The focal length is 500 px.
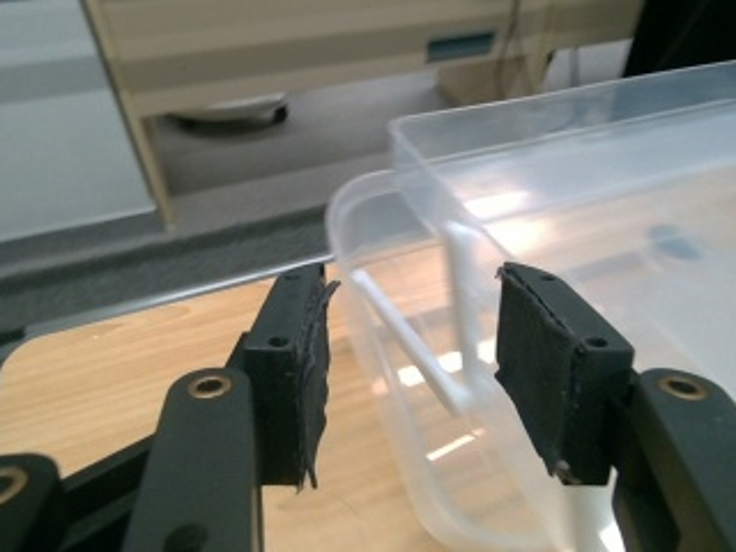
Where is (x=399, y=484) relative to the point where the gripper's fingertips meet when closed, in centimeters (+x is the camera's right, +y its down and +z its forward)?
(0.9, 11.9, 17.7)

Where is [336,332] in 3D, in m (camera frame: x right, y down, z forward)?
(-0.023, 0.042, 0.369)

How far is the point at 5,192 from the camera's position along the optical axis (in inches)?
45.50

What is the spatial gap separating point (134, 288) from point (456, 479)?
1.139m

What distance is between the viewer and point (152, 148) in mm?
1291

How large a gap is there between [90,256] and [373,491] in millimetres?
1274

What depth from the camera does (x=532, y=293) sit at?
92 mm

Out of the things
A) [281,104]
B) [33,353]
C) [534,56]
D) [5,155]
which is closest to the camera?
[33,353]

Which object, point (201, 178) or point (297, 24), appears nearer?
point (297, 24)

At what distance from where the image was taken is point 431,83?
2.044m

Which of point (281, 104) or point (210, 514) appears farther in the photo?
point (281, 104)

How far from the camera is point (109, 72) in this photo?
108.4cm

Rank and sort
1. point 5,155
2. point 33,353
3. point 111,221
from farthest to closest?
point 111,221
point 5,155
point 33,353

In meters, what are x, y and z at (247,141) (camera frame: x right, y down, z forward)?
(-0.418, -0.465, 1.720)

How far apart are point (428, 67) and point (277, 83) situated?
0.429 metres

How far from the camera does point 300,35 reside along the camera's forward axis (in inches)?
47.26

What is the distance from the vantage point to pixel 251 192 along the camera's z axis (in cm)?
151.2

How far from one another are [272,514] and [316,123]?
1.693 m

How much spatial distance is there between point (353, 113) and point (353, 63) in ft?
1.880

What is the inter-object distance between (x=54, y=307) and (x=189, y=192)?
0.508 metres

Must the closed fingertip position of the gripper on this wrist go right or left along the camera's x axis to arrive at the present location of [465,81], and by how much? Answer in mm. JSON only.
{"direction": "right", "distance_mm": 345}

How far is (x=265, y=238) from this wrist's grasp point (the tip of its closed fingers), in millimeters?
1294

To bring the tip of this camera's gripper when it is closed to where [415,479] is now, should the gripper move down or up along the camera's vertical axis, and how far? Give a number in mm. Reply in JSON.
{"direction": "down", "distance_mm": 112}

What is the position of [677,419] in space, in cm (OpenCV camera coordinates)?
(3.8, 1.8, 6.2)

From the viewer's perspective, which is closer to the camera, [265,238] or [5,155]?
[5,155]

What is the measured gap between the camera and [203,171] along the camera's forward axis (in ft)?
5.219

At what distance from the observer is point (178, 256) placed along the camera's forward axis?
51.78 inches
